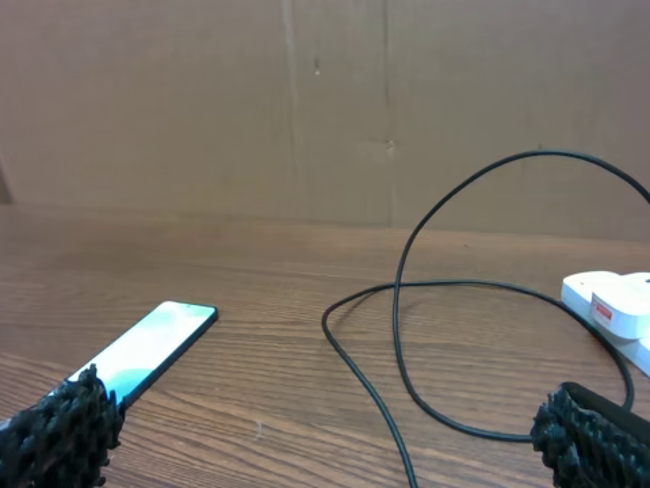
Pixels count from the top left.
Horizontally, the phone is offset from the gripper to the left.
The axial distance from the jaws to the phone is 253 millimetres.
